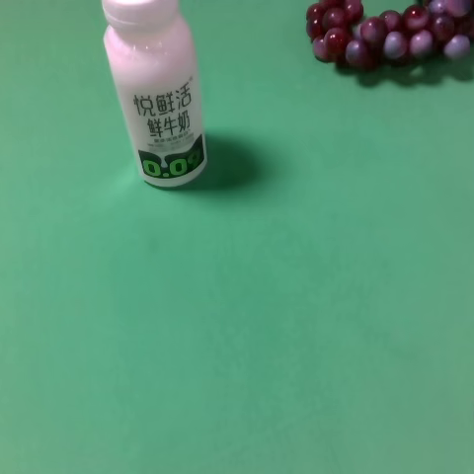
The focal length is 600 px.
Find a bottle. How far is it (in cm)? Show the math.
Location: (154, 94)
Endpoints: (119, 98), (198, 80)
Apparent size = √((198 − 119)² + (98 − 80)²) = 81 px
True size ≈ 4.7 cm
Distance from the camera = focal length × true size ÷ apparent size = 600 × 4.7 ÷ 81 = 34.8 cm
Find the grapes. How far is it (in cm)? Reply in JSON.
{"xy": [399, 30], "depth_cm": 41.6}
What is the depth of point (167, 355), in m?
0.329
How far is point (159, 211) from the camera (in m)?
0.390
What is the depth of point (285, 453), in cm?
29.5
